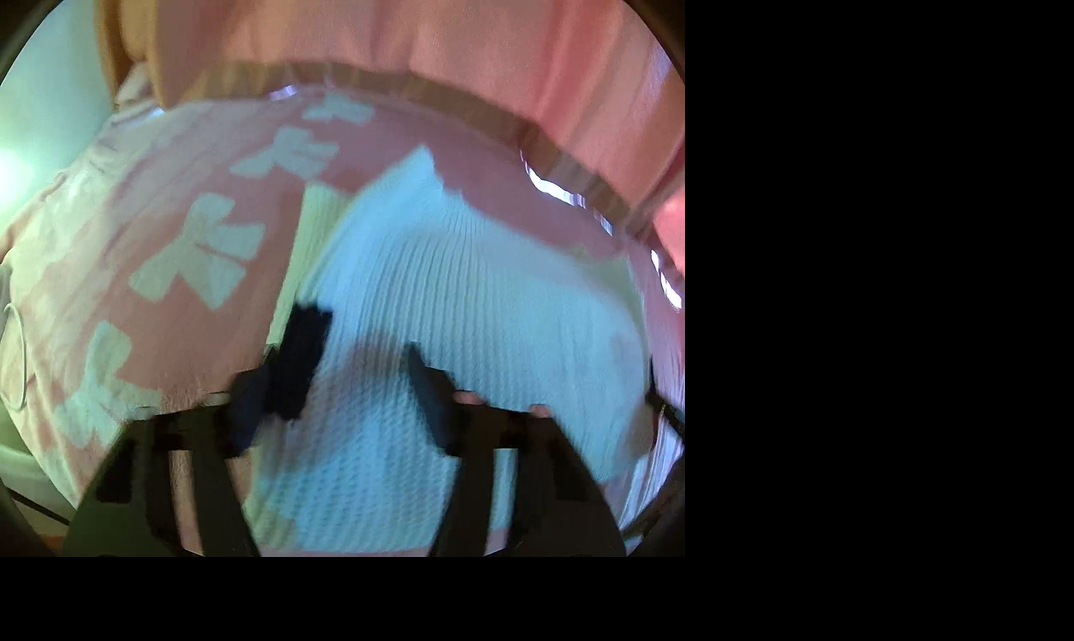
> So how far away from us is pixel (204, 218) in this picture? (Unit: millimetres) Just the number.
190
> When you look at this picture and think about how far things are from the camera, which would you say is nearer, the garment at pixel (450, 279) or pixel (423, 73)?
garment at pixel (450, 279)
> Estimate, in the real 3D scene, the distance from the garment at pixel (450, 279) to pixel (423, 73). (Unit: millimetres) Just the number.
317
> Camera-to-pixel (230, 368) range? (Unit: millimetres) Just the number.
136
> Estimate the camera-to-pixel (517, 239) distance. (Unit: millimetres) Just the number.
209
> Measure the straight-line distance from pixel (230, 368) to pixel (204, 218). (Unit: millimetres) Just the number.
123
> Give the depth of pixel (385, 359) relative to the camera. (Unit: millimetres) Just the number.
133
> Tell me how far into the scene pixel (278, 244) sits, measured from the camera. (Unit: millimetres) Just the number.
186
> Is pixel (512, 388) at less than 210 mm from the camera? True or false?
True.
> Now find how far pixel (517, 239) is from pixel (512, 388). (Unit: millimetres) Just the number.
146
